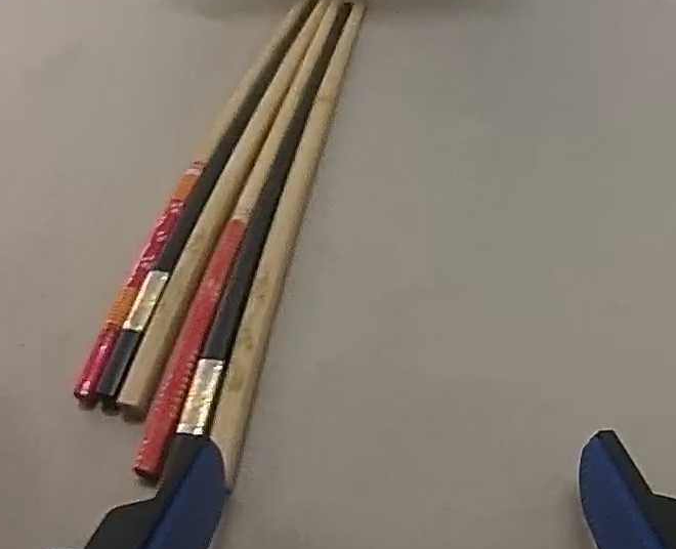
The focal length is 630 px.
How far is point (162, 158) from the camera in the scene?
0.694ft

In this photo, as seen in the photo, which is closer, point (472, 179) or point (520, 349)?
point (520, 349)

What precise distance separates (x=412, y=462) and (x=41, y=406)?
95 mm

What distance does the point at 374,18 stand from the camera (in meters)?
0.27

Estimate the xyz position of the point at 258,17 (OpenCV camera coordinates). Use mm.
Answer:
(-39, -121, 279)

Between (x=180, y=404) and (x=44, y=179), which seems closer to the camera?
(x=180, y=404)

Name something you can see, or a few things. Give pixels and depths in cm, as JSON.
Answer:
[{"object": "outermost chopstick", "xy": [238, 387], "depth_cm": 14.3}]

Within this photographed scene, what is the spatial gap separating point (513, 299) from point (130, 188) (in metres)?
0.13

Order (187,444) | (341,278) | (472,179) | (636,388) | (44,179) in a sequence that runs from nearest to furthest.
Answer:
(187,444) < (636,388) < (341,278) < (472,179) < (44,179)

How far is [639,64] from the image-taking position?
226mm

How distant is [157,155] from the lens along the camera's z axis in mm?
213

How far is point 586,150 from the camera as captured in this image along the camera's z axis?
0.625 ft

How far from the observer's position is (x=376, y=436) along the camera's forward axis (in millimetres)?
134

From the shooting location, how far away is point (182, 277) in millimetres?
167

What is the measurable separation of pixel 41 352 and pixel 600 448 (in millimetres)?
141

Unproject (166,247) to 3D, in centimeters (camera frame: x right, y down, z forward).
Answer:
(-4.9, -0.8, 17.7)

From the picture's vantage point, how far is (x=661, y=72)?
22.1cm

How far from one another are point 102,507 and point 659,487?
4.79 inches
